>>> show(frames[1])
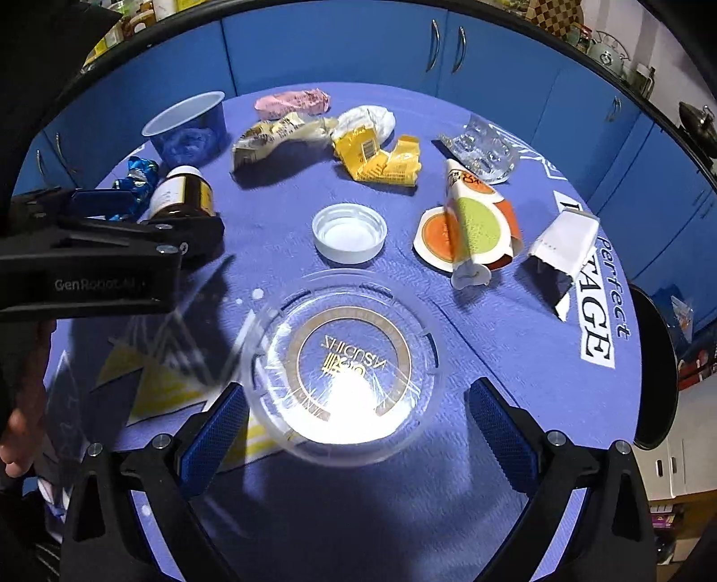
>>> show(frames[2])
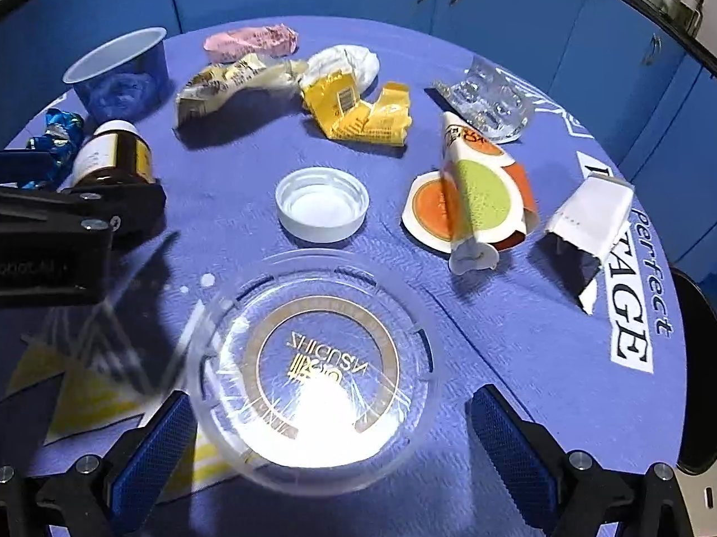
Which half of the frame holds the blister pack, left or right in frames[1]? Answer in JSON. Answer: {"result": "right"}
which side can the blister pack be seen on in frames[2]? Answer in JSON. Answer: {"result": "right"}
